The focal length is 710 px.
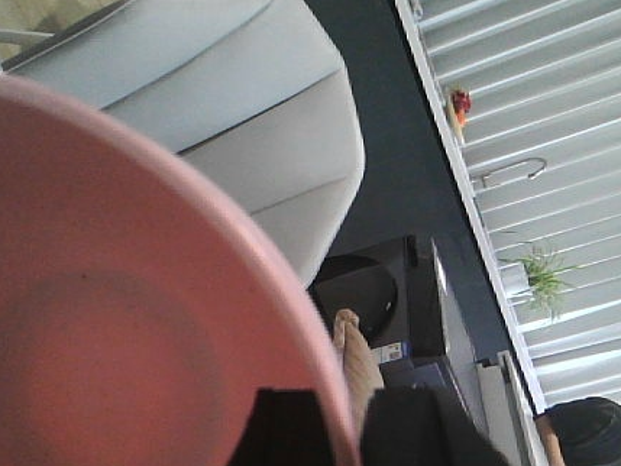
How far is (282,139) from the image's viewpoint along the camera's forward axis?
42.32 inches

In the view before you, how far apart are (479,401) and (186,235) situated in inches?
84.54

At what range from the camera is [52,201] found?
0.478 feet

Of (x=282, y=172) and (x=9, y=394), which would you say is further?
(x=282, y=172)

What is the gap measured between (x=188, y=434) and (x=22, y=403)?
4.1 cm

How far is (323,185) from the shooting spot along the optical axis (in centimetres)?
109.6

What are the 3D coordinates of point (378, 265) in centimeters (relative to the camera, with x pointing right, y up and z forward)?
(20.4, -9.8, 212.7)

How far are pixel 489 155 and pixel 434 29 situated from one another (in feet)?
2.298

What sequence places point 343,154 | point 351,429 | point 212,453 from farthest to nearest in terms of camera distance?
point 343,154 → point 212,453 → point 351,429

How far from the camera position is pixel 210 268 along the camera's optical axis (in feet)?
0.467

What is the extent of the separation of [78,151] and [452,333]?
193.0 centimetres

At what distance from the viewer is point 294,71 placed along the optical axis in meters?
1.045

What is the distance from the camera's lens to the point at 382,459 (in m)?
0.096

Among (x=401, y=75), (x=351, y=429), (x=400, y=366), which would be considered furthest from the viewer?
(x=401, y=75)

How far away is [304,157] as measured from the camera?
108.2 cm

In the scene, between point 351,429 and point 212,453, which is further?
point 212,453

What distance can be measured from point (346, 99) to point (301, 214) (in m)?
0.199

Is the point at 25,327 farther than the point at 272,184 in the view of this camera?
No

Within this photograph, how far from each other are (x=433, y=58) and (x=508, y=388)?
6.167 ft

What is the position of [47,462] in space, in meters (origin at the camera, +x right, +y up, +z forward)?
(-0.063, -0.055, 0.173)

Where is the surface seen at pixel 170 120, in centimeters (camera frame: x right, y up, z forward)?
(-20.0, 16.0, 103.4)

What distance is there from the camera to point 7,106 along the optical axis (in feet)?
0.392

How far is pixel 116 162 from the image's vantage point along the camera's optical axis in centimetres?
12.7
